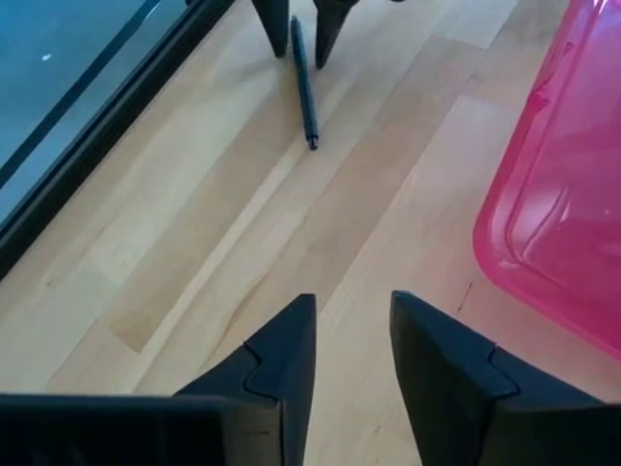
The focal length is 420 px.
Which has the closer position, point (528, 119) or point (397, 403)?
point (528, 119)

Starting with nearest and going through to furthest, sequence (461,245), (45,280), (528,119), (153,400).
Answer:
(153,400)
(528,119)
(461,245)
(45,280)

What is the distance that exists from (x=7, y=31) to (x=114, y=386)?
2.262 meters

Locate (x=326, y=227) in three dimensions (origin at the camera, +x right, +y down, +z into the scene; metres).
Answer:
(0.011, -0.004, 0.303)

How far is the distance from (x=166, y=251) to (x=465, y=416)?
286 mm

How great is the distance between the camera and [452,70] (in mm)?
338

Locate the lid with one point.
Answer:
[608,194]

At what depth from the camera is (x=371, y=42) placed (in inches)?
14.29

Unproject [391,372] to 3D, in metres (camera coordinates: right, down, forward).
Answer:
(0.050, 0.086, 0.259)

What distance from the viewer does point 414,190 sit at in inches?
11.92

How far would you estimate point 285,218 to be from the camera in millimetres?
311

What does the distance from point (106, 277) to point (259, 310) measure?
0.126 metres

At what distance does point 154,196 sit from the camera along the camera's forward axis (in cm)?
33.8

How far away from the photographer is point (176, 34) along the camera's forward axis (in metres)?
0.387

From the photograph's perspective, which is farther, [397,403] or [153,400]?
[397,403]

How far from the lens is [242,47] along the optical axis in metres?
0.386

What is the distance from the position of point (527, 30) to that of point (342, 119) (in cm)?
16.7

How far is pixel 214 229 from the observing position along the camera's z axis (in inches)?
12.51
